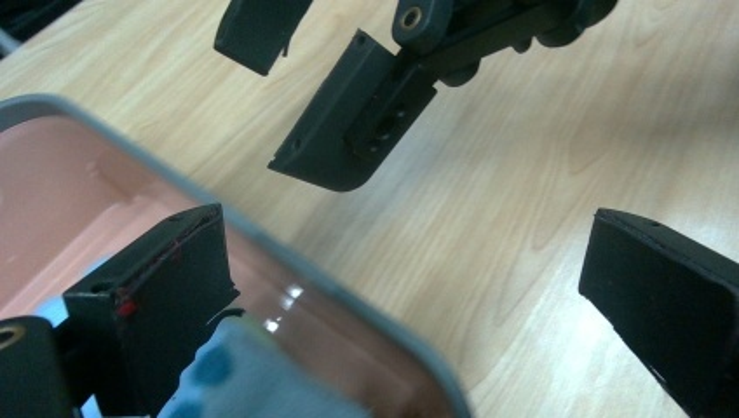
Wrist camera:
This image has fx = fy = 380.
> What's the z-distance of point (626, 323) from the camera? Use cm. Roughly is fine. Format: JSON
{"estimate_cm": 8}
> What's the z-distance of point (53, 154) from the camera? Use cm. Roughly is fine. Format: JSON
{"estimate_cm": 21}
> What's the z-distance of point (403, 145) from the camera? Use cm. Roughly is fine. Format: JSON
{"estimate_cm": 26}
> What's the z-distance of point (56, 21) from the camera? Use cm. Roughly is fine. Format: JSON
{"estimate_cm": 37}
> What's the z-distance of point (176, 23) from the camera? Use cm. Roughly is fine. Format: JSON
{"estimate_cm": 34}
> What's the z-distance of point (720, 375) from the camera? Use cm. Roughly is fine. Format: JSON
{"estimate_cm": 6}
